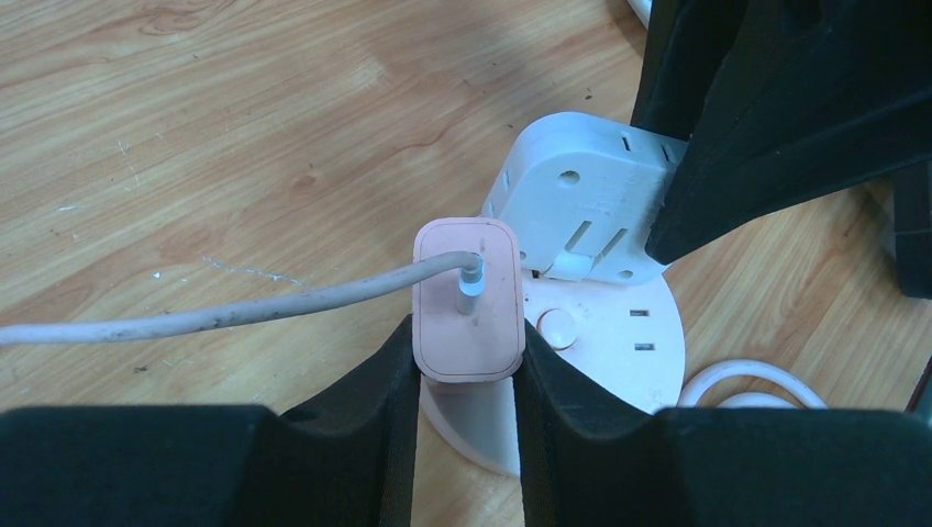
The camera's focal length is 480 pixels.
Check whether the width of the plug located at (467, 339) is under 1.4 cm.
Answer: no
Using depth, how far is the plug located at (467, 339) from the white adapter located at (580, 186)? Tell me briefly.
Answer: From the plug located at (467, 339) to the white adapter located at (580, 186) it is 5.0 cm.
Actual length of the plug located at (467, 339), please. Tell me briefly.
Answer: A ruler laid along the plug located at (467, 339) would read about 4.1 cm.
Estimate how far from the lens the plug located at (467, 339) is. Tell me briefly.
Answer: The range from the camera to the plug located at (467, 339) is 11.2 cm.
